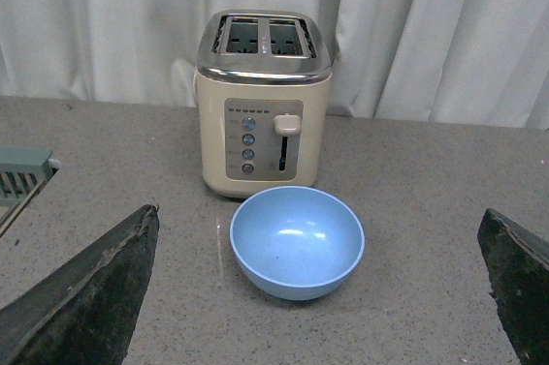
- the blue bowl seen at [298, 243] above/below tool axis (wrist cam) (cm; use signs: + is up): -25.1
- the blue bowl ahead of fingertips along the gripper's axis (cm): 25.3
